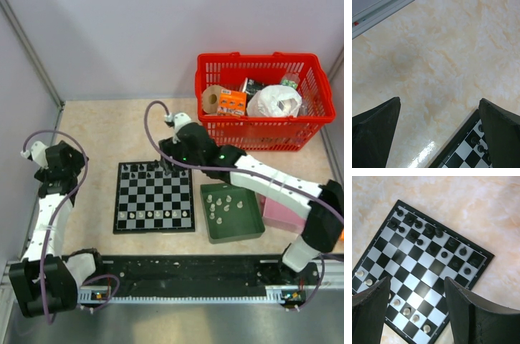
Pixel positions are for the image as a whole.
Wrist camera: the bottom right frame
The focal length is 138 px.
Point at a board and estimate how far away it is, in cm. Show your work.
Location: (417, 268)
Edges: (384, 323), (446, 227)
Apparent span = √((446 - 384)² + (323 - 227)²) = 114 px
Real span ≈ 28.4 cm
Depth = focal length × real span / apparent span = 138 × 28.4 / 114 = 34.4 cm
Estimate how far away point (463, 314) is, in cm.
8.8
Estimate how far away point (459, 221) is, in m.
0.343
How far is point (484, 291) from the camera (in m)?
0.316
